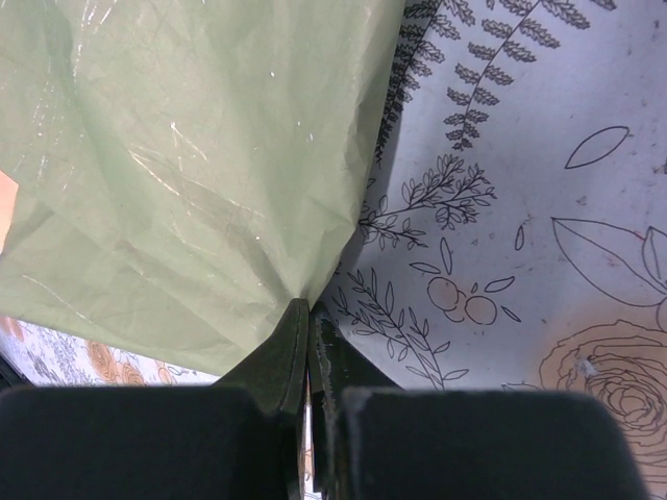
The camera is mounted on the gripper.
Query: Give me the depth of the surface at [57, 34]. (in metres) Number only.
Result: 0.174
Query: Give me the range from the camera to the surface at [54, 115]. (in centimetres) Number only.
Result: 18.8
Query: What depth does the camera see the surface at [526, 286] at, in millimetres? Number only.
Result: 109
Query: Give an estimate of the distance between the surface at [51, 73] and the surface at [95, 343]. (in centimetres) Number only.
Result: 17.4
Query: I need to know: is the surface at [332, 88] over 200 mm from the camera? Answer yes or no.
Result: No
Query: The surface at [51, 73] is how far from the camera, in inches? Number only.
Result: 7.2
